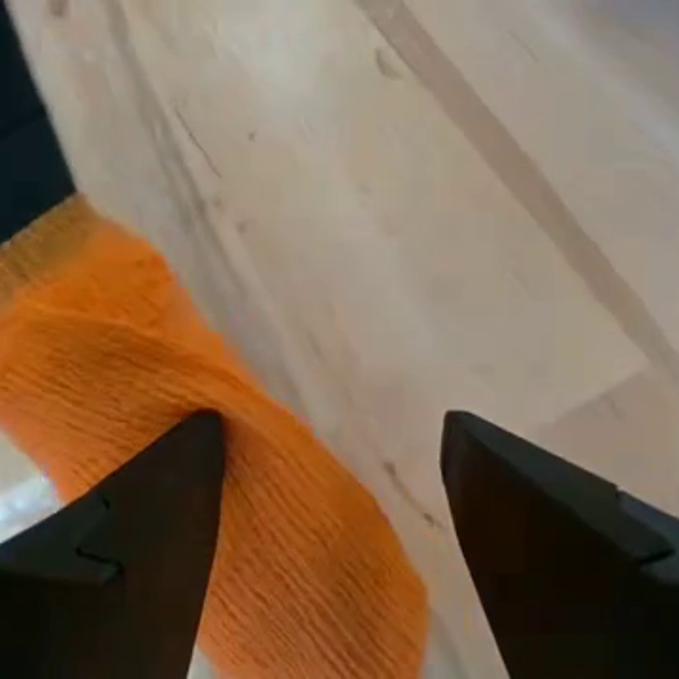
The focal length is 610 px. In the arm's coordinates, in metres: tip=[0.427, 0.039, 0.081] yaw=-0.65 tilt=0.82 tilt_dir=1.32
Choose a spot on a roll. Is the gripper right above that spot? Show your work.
Roll: at (95, 359)
Spot straight below the gripper: (428, 499)
Gap right in the picture: about -0.034 m
Gap up in the picture: about 0.010 m
Picture right, in the arm's axes = (cos(yaw), sin(yaw)) = (cos(-0.65), sin(-0.65)) = (0.796, -0.605)
Picture up, in the arm's axes = (-sin(yaw), cos(yaw)) = (0.605, 0.796)
Move = gap right * picture right + gap up * picture up = -0.034 * (0.796, -0.605) + 0.010 * (0.605, 0.796) = (-0.021, 0.029) m
New position = tip + move = (0.427, 0.039) + (-0.021, 0.029) = (0.406, 0.068) m
Distance to move = sqrt((-0.021)^2 + 0.029^2) = 0.036 m
Lined up (within 0.02 m)? 0.036 >= 0.02, so no
